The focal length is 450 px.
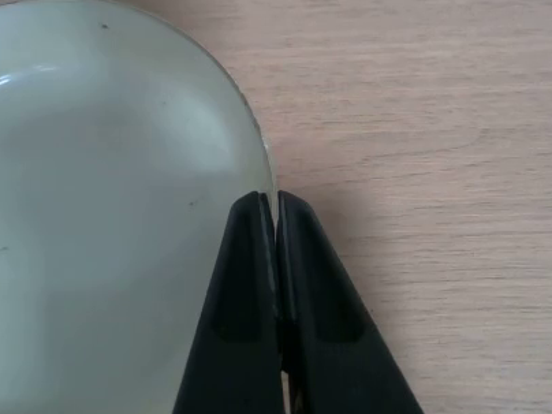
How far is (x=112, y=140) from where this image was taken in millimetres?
157

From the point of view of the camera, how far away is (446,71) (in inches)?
7.12

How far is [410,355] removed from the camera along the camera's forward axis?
0.158 m

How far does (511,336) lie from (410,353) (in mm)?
35

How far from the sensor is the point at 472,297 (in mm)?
163

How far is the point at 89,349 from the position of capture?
150mm

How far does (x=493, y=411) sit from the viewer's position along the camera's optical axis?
0.503ft

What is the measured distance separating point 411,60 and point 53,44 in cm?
13.3

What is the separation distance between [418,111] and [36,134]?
144 millimetres

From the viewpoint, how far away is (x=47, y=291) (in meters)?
0.152

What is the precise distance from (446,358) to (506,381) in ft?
0.066

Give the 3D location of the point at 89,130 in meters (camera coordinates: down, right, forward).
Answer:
(-0.028, -0.067, 0.157)

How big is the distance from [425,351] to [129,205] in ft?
0.380

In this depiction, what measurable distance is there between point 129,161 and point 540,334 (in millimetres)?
155

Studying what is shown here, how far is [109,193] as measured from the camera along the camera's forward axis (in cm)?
15.6

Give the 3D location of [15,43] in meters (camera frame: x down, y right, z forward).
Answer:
(-0.057, -0.090, 0.148)

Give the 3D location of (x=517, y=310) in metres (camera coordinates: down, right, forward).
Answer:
(0.036, 0.084, 0.162)

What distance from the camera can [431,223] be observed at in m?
0.171
